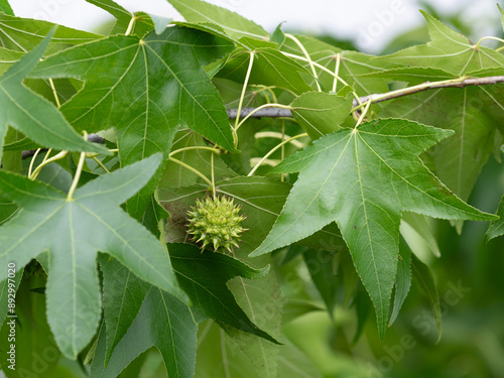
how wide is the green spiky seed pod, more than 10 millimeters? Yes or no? yes
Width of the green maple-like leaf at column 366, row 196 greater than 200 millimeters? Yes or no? no
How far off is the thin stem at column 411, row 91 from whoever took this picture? 427 millimeters
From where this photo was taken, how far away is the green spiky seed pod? 391 millimeters
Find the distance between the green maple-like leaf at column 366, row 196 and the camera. 392 millimeters
